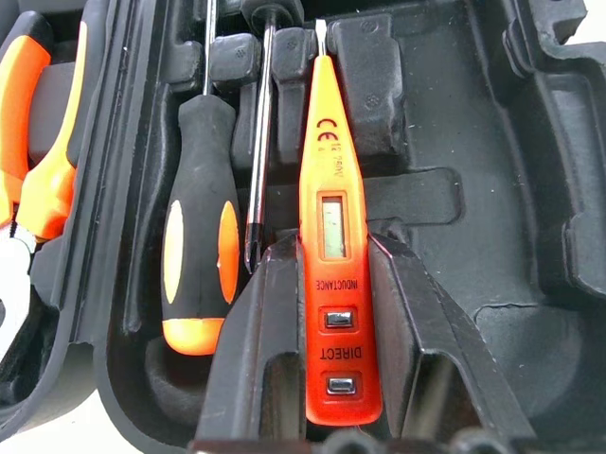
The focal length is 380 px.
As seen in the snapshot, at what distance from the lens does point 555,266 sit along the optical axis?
0.098 meters

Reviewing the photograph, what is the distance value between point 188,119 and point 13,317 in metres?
0.084

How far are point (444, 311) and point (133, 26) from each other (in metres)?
0.147

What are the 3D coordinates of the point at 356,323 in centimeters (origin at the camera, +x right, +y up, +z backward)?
(1.2, -2.1, -8.4)

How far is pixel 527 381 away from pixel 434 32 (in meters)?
0.119

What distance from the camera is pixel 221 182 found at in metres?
0.118

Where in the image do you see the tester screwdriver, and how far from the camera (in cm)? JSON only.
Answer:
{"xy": [331, 236], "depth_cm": 9.2}

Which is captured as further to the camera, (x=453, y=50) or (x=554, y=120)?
(x=453, y=50)

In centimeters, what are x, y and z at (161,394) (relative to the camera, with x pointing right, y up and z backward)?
(-3.9, -4.6, -10.4)

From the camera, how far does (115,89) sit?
130mm

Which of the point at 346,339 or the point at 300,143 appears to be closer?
the point at 346,339

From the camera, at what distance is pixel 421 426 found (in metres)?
0.063

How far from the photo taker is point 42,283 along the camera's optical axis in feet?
0.387

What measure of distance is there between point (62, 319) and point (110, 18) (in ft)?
0.372

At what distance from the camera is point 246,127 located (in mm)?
124

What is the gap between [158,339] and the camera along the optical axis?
0.113 m

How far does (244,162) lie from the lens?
12.1 centimetres
